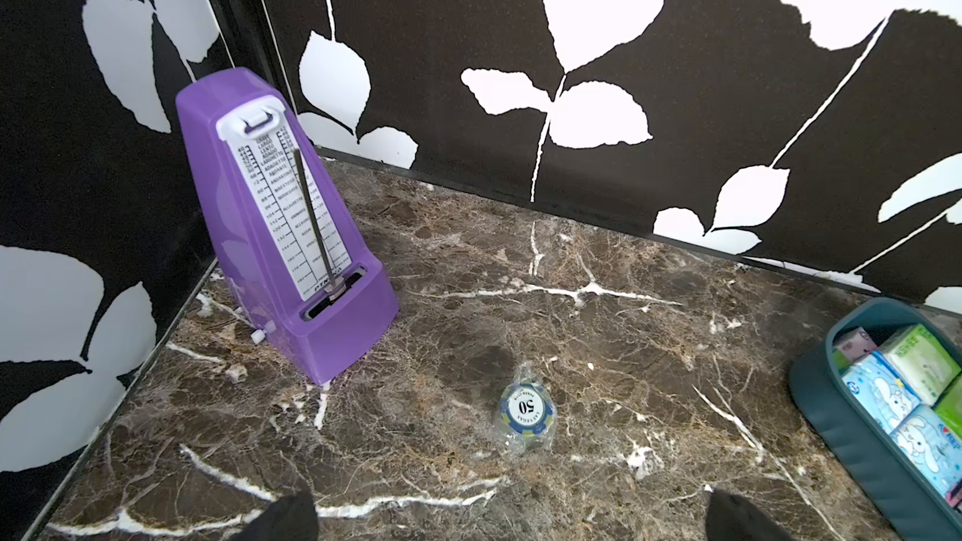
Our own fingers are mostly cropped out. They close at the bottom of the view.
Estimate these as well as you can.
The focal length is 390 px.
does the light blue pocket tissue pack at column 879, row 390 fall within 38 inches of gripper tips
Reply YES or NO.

YES

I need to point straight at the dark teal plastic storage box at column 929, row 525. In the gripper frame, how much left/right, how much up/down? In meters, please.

Aligning the claw with the dark teal plastic storage box at column 929, row 525 in the gripper's frame takes 0.32 meters right and 0.21 meters down.

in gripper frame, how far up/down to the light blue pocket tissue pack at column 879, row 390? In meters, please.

The gripper's vertical error to the light blue pocket tissue pack at column 879, row 390, expressed in its own frame, is 0.14 meters down.

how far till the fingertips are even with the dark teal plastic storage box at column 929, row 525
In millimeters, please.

The dark teal plastic storage box at column 929, row 525: 134 millimeters.

